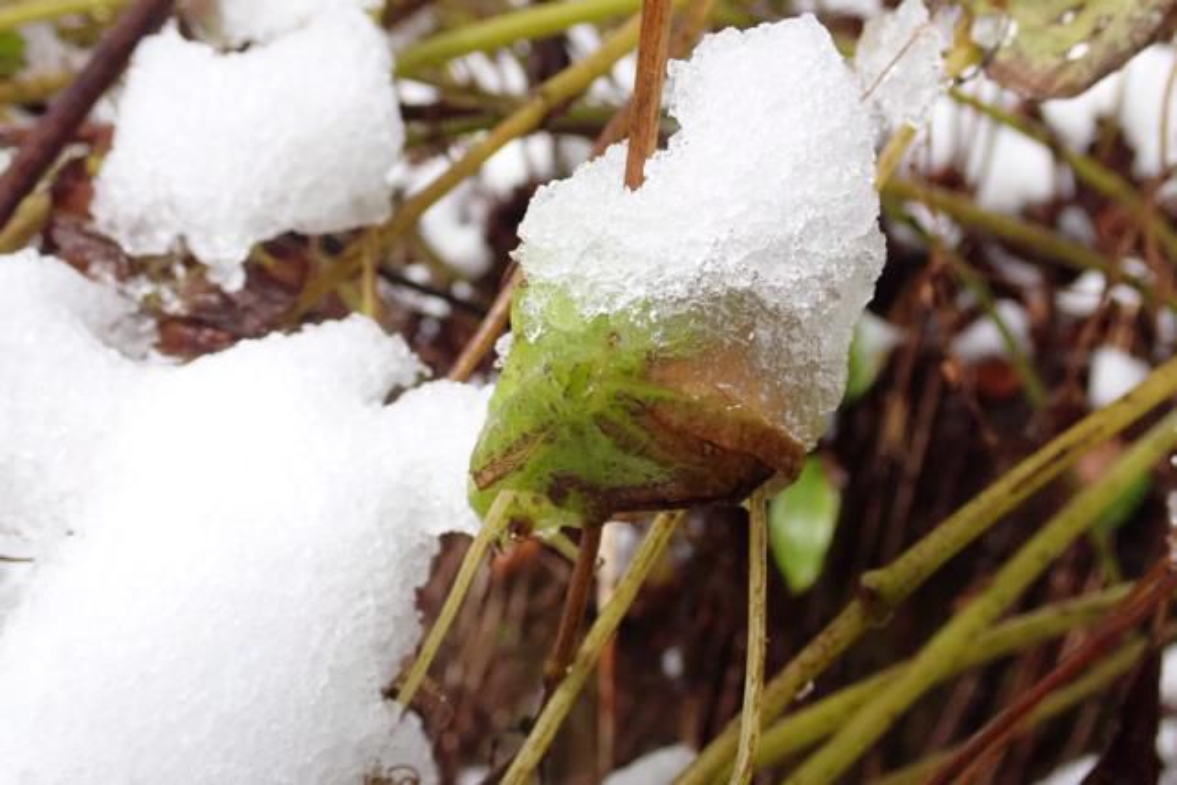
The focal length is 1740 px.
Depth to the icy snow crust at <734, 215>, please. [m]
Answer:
It's about 0.191 m away.
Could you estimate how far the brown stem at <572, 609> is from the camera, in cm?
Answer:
Estimated at 20.5 cm.
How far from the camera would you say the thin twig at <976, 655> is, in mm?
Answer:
The depth is 273 mm.
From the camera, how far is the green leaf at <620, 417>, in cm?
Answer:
That's 18.1 cm.
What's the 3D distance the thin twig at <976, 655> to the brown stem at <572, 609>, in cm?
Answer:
approx 9.4 cm
